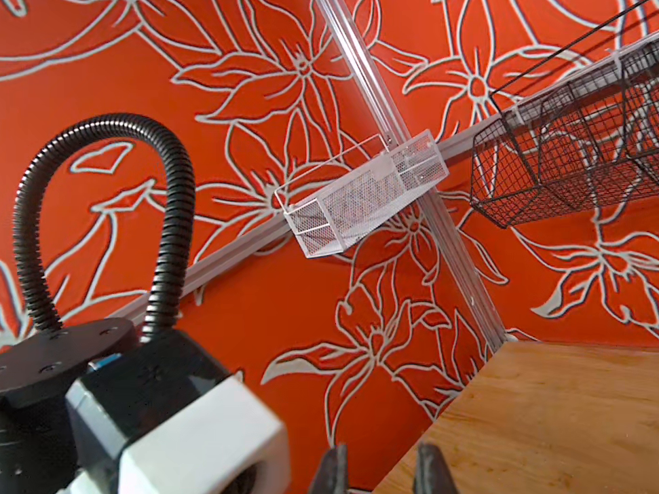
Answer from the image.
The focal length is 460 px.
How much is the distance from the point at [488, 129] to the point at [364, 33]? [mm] about 328 mm
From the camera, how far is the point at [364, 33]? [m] about 0.863 m
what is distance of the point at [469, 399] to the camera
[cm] about 81.7 cm
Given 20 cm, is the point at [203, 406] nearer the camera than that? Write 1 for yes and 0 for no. 1
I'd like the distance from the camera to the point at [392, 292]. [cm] about 88.2 cm
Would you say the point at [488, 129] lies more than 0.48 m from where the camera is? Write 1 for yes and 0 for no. 1
